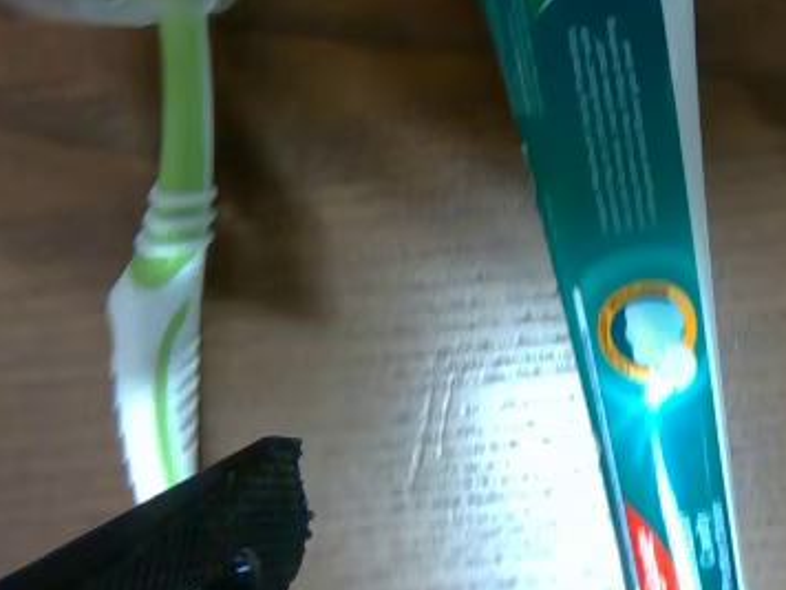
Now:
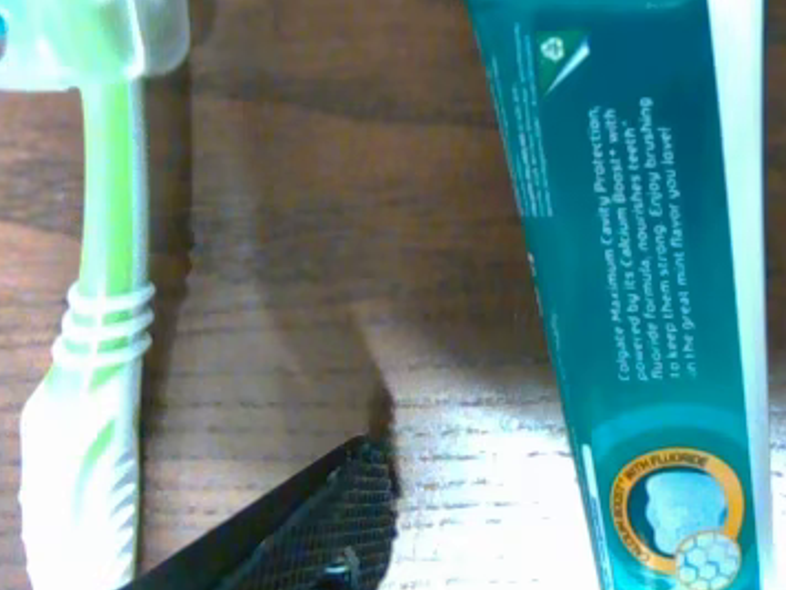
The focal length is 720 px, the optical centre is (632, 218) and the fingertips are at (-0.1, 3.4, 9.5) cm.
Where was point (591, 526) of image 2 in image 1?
[579, 356]
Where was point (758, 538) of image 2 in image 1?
[708, 347]
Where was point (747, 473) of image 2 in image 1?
[698, 299]
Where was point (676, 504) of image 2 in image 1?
[648, 326]
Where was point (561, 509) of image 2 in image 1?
[550, 362]
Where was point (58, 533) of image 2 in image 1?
[141, 405]
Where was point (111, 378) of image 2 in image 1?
[183, 266]
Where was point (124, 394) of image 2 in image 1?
[193, 279]
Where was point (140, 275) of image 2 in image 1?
[207, 177]
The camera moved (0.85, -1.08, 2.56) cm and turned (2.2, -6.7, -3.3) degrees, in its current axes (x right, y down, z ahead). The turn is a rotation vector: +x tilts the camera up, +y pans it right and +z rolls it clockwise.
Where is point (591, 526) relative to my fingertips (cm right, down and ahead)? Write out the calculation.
Same point in image 1: (579, 356)
Lens distortion: small
With the camera's turn undone = (579, 356) rotated by (-2.2, 6.7, 3.3) degrees = (654, 384)
Parallax in y = 384 − 526 = -142 px
Pixels from centre = 384 − 218 = 166 px
Depth = (focal length × move down − pixels from centre × move ahead) / parallax = (720 × (-1.08) − 166 × 2.56) / (-142) = (-777.6 − 424.96) / (-142) = -1202.56 / (-142) = 8.5 cm
Right of the camera = (x − centre x) × depth / focal length = (591 − 632) × 8.5 / 720 = -0.5 cm
Down from the camera = (y − centre y) × depth / focal length = (526 − 218) × 8.5 / 720 = 3.6 cm
Offset = (right, down, depth) − fingertips = (-0.5, 3.6, 8.5) − (-0.1, 3.4, 9.5) = (-0.4, 0.2, -1.0) cm
Between the fingers? yes
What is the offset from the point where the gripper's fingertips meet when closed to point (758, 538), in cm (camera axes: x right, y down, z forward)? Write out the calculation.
Same point in image 1: (708, 347)
Lens distortion: small
With the camera's turn undone = (708, 347) rotated by (-2.2, 6.7, 3.3) degrees = (787, 385)
Parallax in y = 385 − 538 = -153 px
Pixels from centre = 385 − 218 = 167 px
Depth = (focal length × move down − pixels from centre × move ahead) / parallax = (720 × (-1.08) − 167 × 2.56) / (-153) = (-777.6 − 427.52) / (-153) = -1205.12 / (-153) = 7.9 cm
Right of the camera = (x − centre x) × depth / focal length = (758 − 632) × 7.9 / 720 = 1.4 cm
Down from the camera = (y − centre y) × depth / focal length = (538 − 218) × 7.9 / 720 = 3.5 cm
Offset = (right, down, depth) − fingertips = (1.4, 3.5, 7.9) − (-0.1, 3.4, 9.5) = (1.5, 0.1, -1.6) cm
Between the fingers? yes
